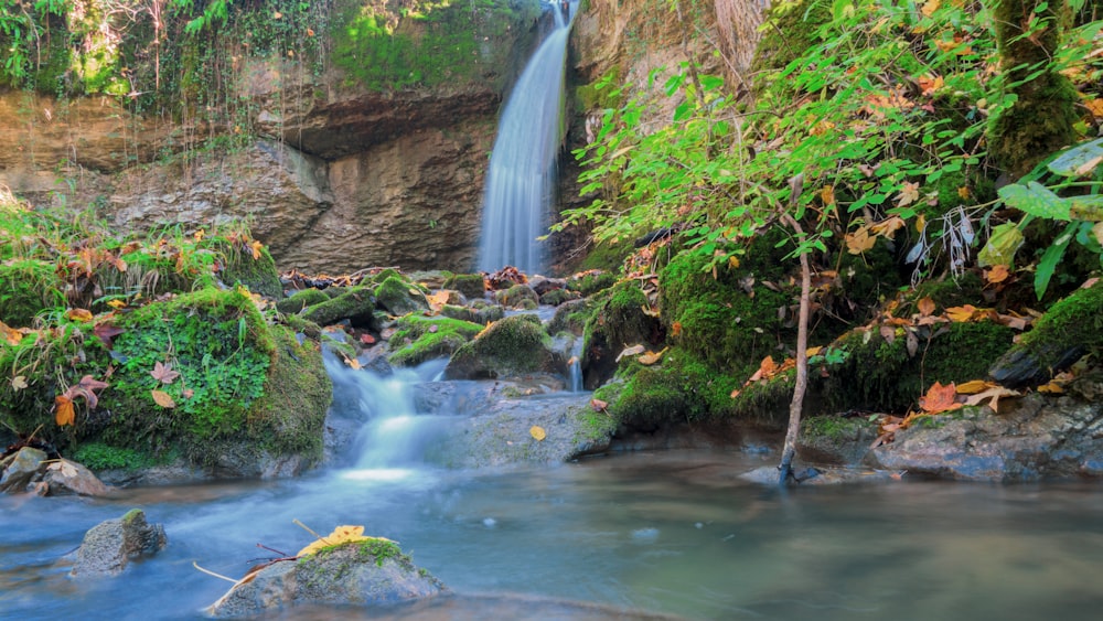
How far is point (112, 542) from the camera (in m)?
2.395
